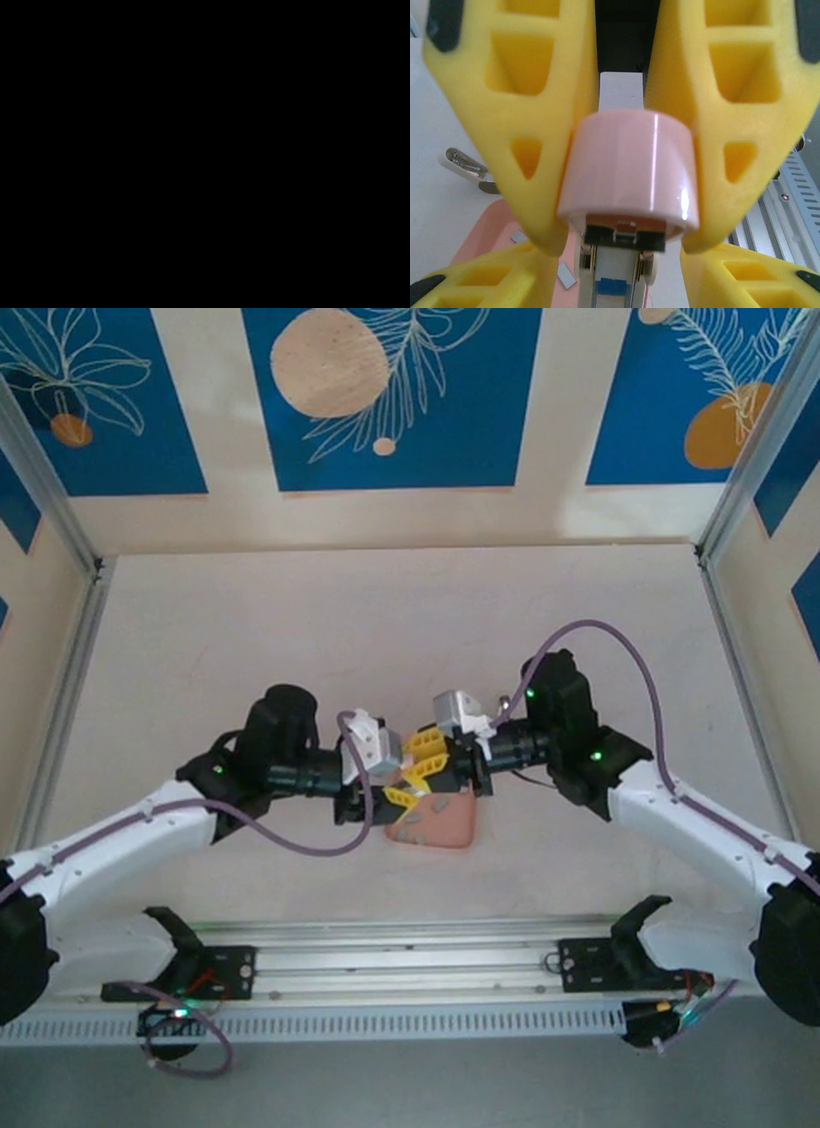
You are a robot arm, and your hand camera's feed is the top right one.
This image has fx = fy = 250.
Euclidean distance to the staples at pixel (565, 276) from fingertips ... 19.6cm
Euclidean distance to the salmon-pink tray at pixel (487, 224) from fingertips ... 22.9cm
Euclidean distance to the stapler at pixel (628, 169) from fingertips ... 6.9cm
